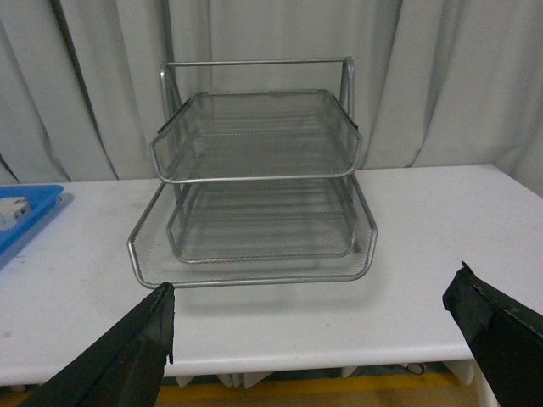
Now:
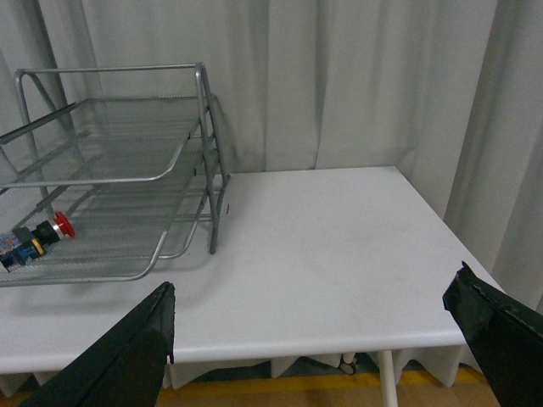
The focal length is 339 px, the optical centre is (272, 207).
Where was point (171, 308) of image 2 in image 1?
on the gripper
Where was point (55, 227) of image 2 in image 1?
moved
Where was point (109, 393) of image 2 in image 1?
on the gripper
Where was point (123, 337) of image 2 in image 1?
on the gripper
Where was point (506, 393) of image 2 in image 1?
on the gripper
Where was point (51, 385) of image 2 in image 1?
on the gripper
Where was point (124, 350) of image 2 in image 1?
on the gripper
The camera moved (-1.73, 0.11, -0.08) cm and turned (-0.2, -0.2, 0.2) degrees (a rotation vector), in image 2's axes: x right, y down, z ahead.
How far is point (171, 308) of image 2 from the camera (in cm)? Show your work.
Same point in image 1: it moves with the camera, so can't triangulate
Estimated depth: about 9.8 cm
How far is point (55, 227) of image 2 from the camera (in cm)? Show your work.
Same point in image 1: it moved, so can't triangulate
Estimated depth: about 41.0 cm
